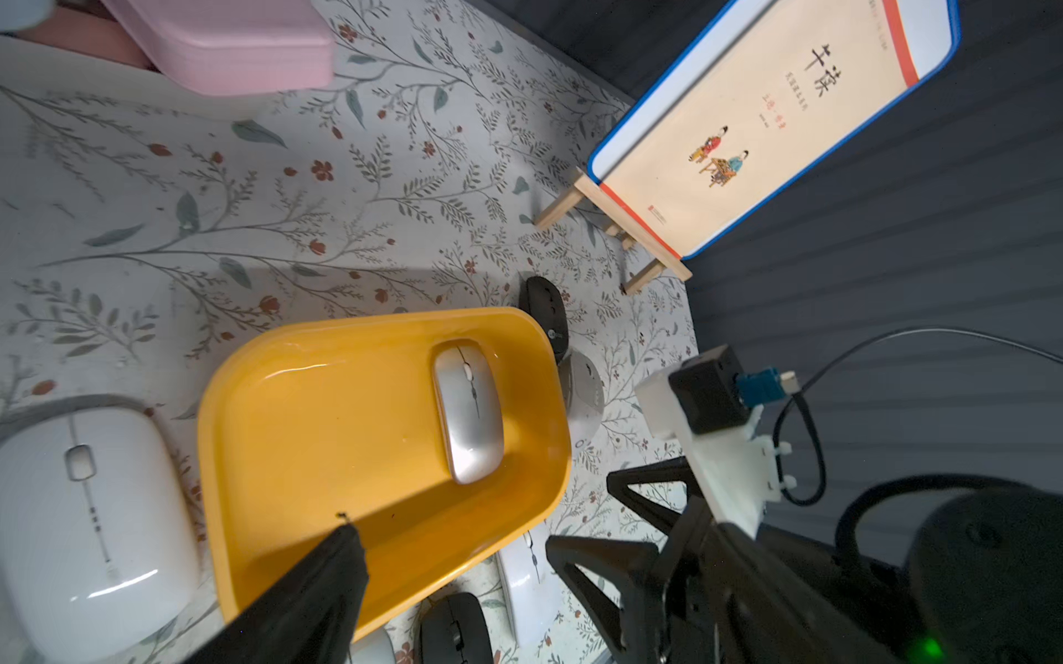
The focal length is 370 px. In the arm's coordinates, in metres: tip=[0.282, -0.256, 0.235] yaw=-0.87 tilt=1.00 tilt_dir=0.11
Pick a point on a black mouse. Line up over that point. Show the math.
Black mouse: at (455, 639)
Spot straight below the gripper: (319, 490)
Error right in the image ≈ 0.103 m
Error up in the image ≈ -0.101 m
Image right, in the arm's axes = (cos(yaw), sin(yaw)) = (cos(-0.87), sin(-0.87)) = (0.645, -0.764)
Image up, in the arm's axes = (-sin(yaw), cos(yaw)) = (0.764, 0.645)
Move = error right × image right + error up × image up = 0.103 × (0.645, -0.764) + (-0.101) × (0.764, 0.645) = (-0.011, -0.144) m
Target = tip + move = (0.282, -0.256) + (-0.011, -0.144) = (0.271, -0.400) m
Distance to move = √((-0.011)² + (-0.144)²) = 0.144 m
Lined up already (within 0.02 m)? 0.144 ≥ 0.02, so no
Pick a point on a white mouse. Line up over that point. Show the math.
White mouse: at (97, 543)
Spot straight below the gripper: (319, 490)
Error right in the image ≈ -0.095 m
Error up in the image ≈ -0.014 m
Image right, in the arm's axes = (cos(yaw), sin(yaw)) = (cos(-0.87), sin(-0.87)) = (0.645, -0.764)
Image up, in the arm's axes = (-sin(yaw), cos(yaw)) = (0.764, 0.645)
Move = error right × image right + error up × image up = -0.095 × (0.645, -0.764) + (-0.014) × (0.764, 0.645) = (-0.072, 0.064) m
Target = tip + move = (0.282, -0.256) + (-0.072, 0.064) = (0.210, -0.192) m
Distance to move = √((-0.072)² + 0.064²) = 0.096 m
Lined up already (within 0.02 m)? 0.096 ≥ 0.02, so no
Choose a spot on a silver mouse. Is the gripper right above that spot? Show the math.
Silver mouse: at (467, 395)
Spot straight below the gripper: (319, 490)
Error right in the image ≈ 0.095 m
Error up in the image ≈ 0.065 m
Image right, in the arm's axes = (cos(yaw), sin(yaw)) = (cos(-0.87), sin(-0.87)) = (0.645, -0.764)
Image up, in the arm's axes = (-sin(yaw), cos(yaw)) = (0.764, 0.645)
Move = error right × image right + error up × image up = 0.095 × (0.645, -0.764) + 0.065 × (0.764, 0.645) = (0.111, -0.031) m
Target = tip + move = (0.282, -0.256) + (0.111, -0.031) = (0.393, -0.287) m
Distance to move = √(0.111² + (-0.031)²) = 0.115 m
Lined up (within 0.02 m)? 0.115 ≥ 0.02, so no
